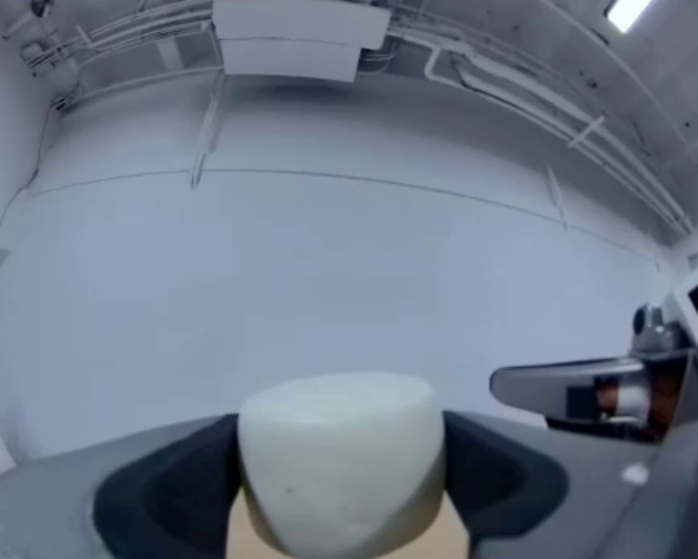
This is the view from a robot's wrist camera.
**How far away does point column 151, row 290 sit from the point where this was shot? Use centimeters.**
From where the picture was taken, point column 151, row 290 is about 88.9 cm away.

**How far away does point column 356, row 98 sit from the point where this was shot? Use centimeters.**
From where the picture was taken, point column 356, row 98 is about 149.3 cm away.

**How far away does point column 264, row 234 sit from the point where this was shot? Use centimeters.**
From where the picture was taken, point column 264, row 234 is about 107.4 cm away.

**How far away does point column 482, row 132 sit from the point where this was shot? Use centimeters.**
From where the picture was taken, point column 482, row 132 is about 164.8 cm away.

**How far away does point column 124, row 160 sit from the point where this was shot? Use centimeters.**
From where the picture was taken, point column 124, row 160 is about 104.3 cm away.

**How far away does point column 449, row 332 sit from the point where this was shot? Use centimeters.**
From where the picture was taken, point column 449, row 332 is about 110.2 cm away.

